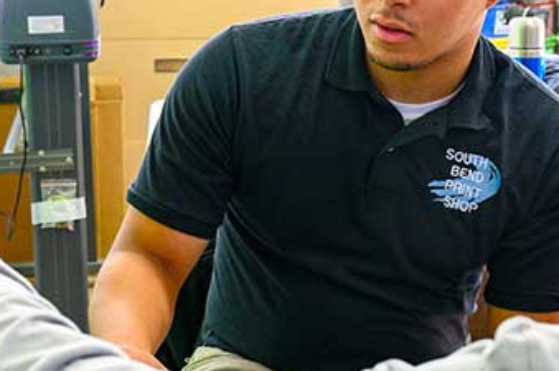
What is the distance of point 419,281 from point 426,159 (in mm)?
169

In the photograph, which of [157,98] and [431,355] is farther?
[157,98]

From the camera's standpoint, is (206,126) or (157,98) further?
(157,98)

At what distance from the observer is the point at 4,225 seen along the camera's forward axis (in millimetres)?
4185

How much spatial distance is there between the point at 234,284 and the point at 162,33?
254 cm

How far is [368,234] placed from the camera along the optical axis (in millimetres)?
1874

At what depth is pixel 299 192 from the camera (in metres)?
1.88

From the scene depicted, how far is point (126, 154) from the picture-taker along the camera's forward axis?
4433 mm

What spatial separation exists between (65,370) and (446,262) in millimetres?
1118

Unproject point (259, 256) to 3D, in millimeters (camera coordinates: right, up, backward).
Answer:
(-27, -99, -1943)

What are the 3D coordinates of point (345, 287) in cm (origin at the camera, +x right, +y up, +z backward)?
(9, -14, -190)

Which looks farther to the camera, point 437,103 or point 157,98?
point 157,98

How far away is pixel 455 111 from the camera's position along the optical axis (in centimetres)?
189

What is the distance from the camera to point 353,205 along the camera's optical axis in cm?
187

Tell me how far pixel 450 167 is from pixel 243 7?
2.66 metres

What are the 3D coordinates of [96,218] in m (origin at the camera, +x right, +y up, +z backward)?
(-0.54, -0.10, -4.14)

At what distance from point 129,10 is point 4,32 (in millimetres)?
2279

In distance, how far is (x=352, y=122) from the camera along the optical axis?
74.1 inches

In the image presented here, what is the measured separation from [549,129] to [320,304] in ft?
1.30

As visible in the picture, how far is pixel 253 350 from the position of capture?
6.40 ft

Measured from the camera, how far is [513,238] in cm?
191
